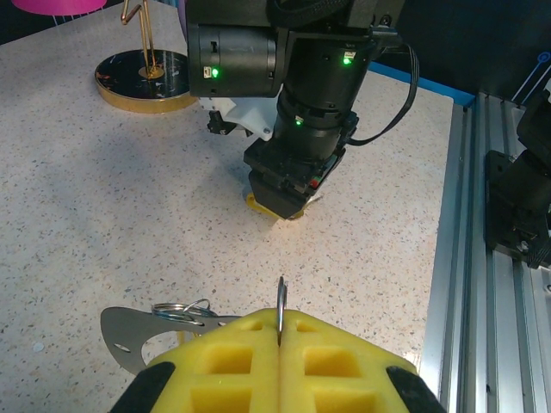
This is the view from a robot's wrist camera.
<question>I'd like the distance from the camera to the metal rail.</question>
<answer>12 in</answer>
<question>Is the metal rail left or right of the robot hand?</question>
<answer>right</answer>
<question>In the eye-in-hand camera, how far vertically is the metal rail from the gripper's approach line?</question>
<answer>down 7 in</answer>
